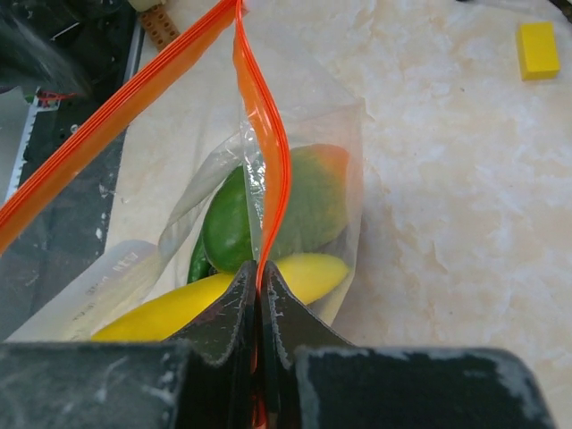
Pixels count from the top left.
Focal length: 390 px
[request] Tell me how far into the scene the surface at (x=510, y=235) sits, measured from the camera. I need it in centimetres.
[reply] 31.3 cm
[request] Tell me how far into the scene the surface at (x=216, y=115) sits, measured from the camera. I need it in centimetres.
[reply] 39.6 cm
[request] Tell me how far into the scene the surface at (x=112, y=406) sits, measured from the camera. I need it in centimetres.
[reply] 3.0 cm
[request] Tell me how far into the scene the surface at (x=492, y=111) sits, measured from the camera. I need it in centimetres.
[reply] 34.5 cm
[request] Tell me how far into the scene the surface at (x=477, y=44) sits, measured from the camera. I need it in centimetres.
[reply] 36.6 cm
